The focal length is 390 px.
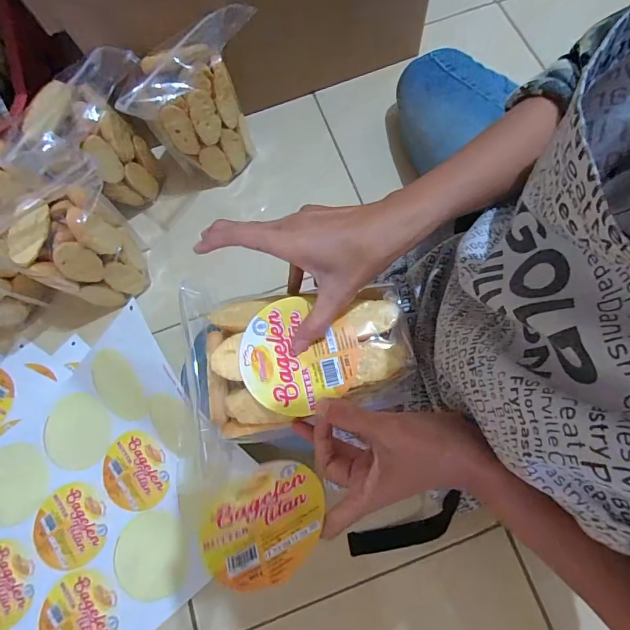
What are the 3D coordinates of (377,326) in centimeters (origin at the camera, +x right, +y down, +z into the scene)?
(5.4, 0.9, 33.7)

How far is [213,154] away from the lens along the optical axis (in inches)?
22.96

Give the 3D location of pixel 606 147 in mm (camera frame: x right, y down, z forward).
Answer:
(144, -83, 185)

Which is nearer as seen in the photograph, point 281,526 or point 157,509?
point 281,526

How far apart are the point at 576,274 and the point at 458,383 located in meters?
0.098

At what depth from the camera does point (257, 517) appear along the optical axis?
0.319 meters

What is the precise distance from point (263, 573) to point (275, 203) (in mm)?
519

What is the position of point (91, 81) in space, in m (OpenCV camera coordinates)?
(-0.280, -0.294, 0.488)

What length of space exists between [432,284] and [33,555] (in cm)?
59.5

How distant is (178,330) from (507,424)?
1.636 feet

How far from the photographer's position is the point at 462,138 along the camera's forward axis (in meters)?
0.505

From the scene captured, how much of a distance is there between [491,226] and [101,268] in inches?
18.17

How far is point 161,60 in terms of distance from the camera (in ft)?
1.574

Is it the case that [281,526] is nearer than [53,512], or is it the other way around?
[281,526]

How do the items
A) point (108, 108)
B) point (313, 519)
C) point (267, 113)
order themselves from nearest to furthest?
point (313, 519), point (108, 108), point (267, 113)

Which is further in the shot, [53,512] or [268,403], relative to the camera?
[53,512]

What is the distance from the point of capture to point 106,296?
57.2 centimetres

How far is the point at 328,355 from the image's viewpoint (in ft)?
1.076

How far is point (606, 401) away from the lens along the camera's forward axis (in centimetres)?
17.9

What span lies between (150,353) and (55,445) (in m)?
0.214

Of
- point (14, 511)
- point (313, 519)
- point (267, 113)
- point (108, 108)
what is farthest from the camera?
point (267, 113)

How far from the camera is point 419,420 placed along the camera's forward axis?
279 millimetres

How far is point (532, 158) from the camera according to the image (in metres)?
0.300
